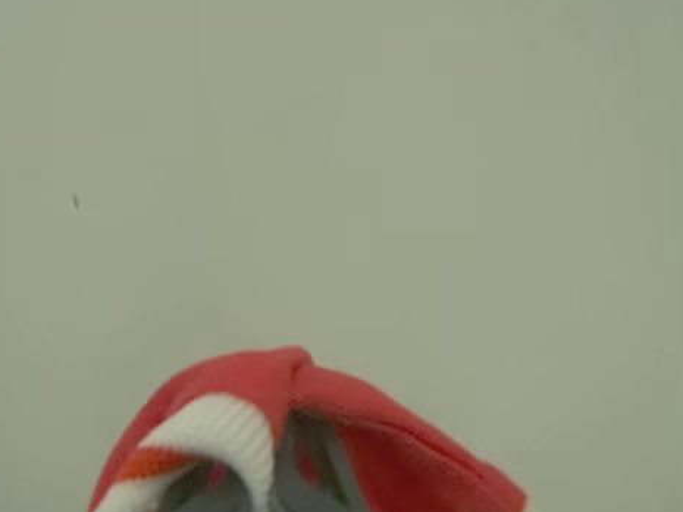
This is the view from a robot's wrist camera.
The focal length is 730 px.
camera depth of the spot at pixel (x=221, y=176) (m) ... 0.457
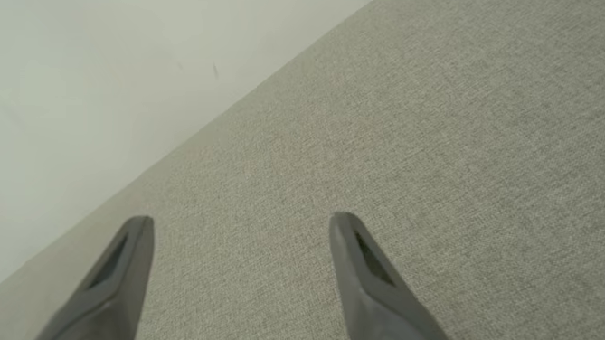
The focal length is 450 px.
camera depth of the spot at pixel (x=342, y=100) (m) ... 0.308
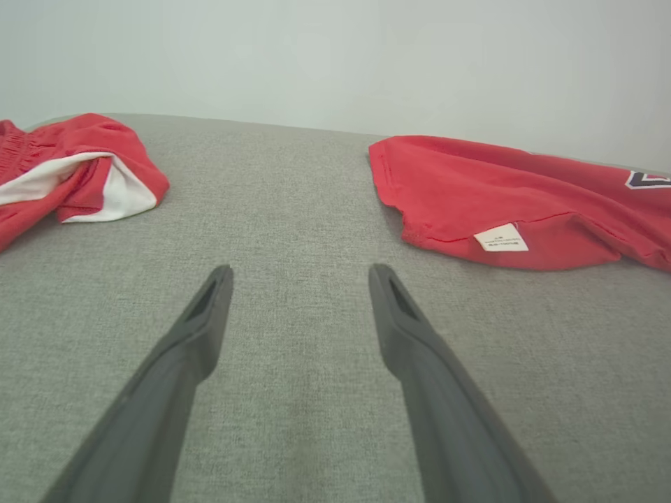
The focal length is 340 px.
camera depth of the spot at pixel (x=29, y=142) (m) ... 0.247
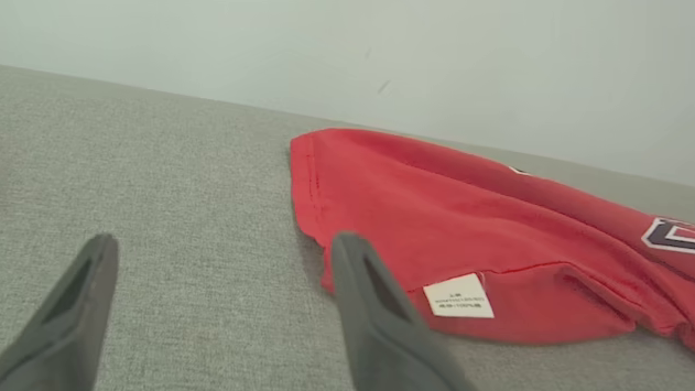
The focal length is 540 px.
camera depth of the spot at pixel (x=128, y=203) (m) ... 0.285
